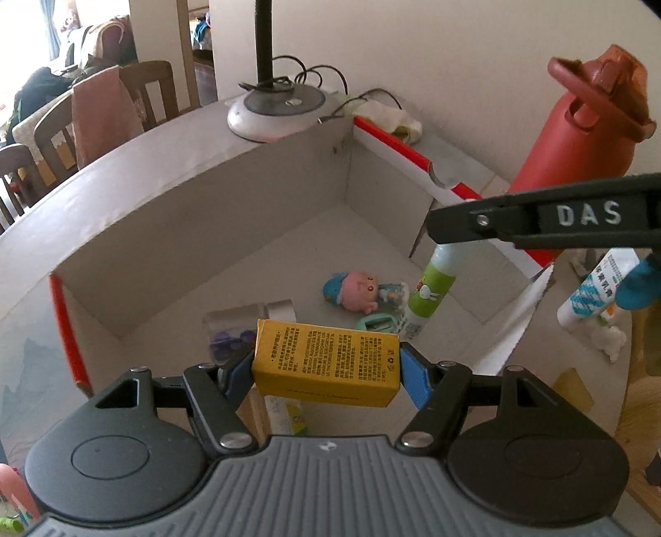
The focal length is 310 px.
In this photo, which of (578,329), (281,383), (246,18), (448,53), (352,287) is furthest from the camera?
(246,18)

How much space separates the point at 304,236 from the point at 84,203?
0.315 m

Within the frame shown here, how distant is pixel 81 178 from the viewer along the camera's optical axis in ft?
1.133

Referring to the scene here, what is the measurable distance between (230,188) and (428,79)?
425 millimetres

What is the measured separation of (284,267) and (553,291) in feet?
1.000

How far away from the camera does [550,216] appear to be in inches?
3.15

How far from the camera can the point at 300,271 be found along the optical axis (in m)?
0.280

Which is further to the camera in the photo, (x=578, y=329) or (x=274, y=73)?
(x=274, y=73)

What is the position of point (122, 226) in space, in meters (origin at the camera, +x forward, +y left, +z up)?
(0.170, 0.134, 0.032)

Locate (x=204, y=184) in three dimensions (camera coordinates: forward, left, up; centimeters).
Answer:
(19.9, 8.6, 6.4)

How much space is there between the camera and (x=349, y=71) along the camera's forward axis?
529mm

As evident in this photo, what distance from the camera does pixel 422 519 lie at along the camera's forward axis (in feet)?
0.123

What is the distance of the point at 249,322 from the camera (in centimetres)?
21.4

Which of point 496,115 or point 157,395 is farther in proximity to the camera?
point 496,115

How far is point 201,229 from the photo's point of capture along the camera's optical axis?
22.4 centimetres

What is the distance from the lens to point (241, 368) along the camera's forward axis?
0.114 metres

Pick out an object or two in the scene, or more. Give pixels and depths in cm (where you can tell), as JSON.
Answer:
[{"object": "green sharpener", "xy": [378, 324]}, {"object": "white tube", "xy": [591, 293], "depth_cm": 22.2}, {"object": "open cardboard box", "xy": [207, 198], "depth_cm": 20.9}, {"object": "yellow carton", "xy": [331, 364], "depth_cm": 12.7}, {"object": "clear block", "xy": [236, 331]}]

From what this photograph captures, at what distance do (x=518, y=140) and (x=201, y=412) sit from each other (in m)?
0.527
